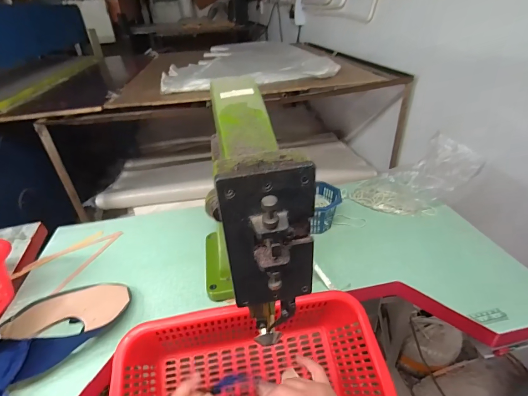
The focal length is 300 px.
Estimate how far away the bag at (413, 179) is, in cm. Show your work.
Edges: (350, 198), (484, 161)
Real size ≈ 36.7 cm
Size in the image = √((484 - 350)² + (198 - 161)²) = 139 px
Distance from the camera = focal length · real size / size in the image = 300 · 36.7 / 139 = 79.2 cm
